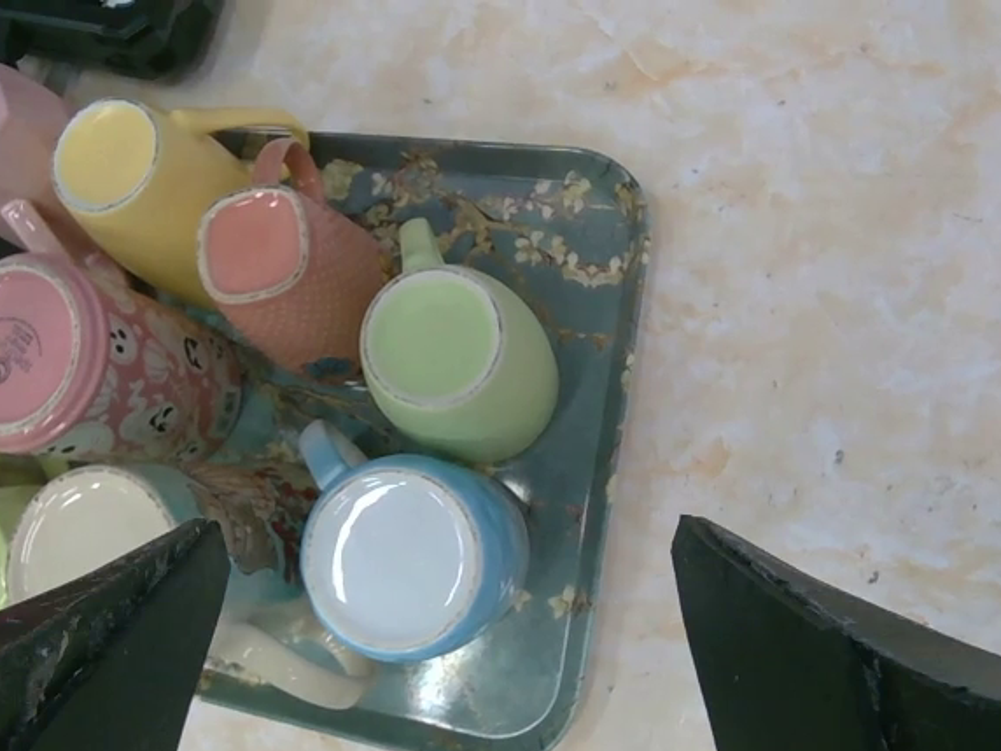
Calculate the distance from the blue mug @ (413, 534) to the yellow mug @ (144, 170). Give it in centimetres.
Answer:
19.6 centimeters
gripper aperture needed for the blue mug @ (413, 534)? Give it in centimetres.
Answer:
8.8 centimeters
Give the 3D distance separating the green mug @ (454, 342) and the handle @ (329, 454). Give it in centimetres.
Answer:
7.9 centimeters
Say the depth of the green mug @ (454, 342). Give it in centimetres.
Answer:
28.8 centimeters
